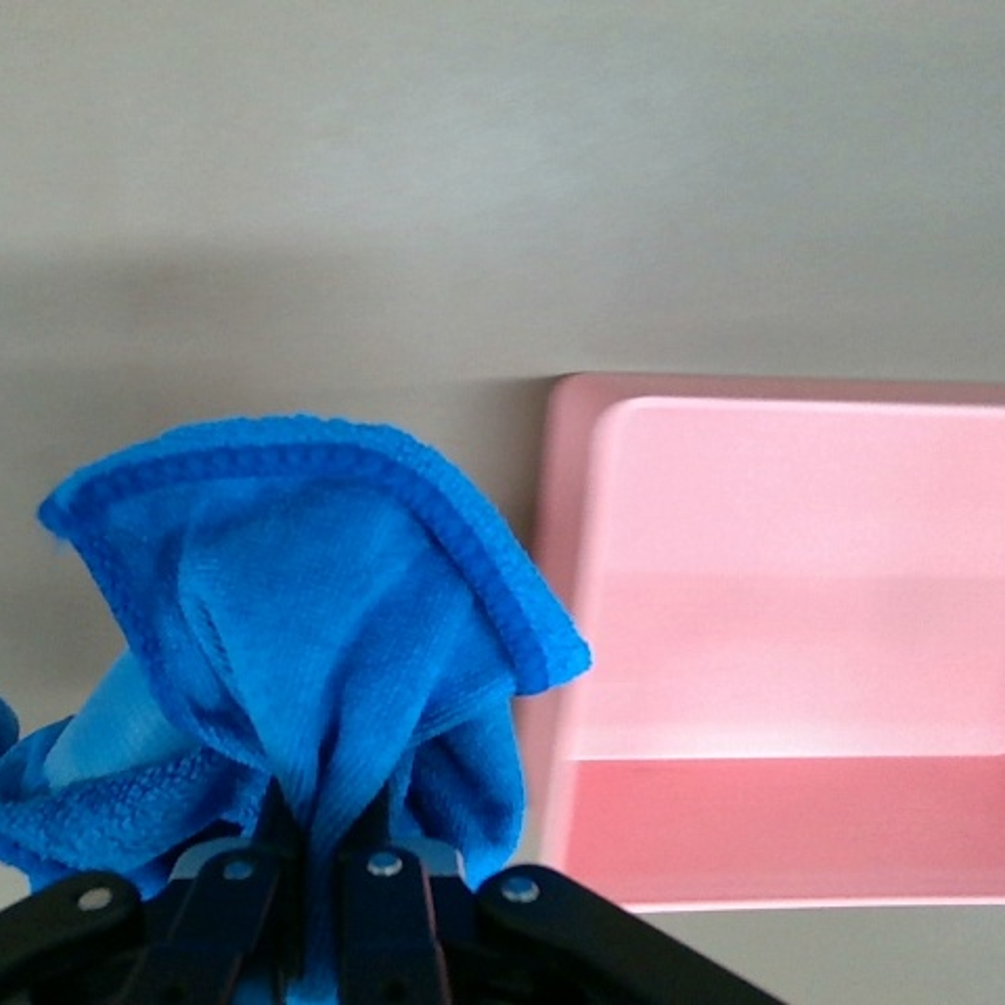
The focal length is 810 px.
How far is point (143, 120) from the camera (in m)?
0.335
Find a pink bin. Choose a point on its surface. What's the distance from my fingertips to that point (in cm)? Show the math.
Where the fingertips would meet: at (330, 800), depth: about 16.4 cm
Pink bin: at (798, 627), depth: about 43.1 cm
Forward = object depth - fingertip depth = 43.1 - 16.4 = 26.7 cm
Right of the fingertips: about 23.3 cm
Down from the fingertips: about 0.5 cm
Distance = sqrt(forward^2 + right^2 + down^2) = sqrt(26.7^2 + 23.3^2 + 0.5^2) = 35.4 cm
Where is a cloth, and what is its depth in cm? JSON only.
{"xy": [298, 650], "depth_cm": 14.5}
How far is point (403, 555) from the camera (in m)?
0.155
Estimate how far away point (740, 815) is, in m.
0.427
